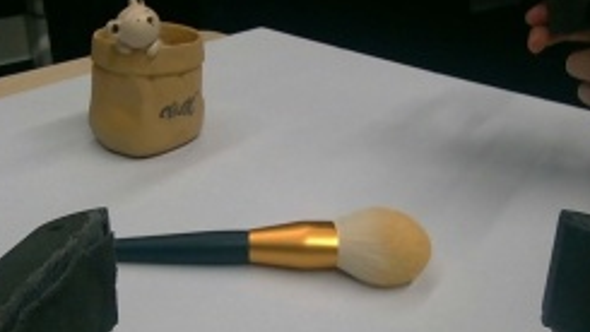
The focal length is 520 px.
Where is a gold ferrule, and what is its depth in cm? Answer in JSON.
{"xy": [297, 244], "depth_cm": 27.4}
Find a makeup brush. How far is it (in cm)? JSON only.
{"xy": [372, 244], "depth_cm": 26.9}
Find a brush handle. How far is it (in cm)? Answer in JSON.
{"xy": [217, 246], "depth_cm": 27.5}
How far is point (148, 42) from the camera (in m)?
0.331
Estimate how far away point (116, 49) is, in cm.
33.6
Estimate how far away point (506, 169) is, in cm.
41.3
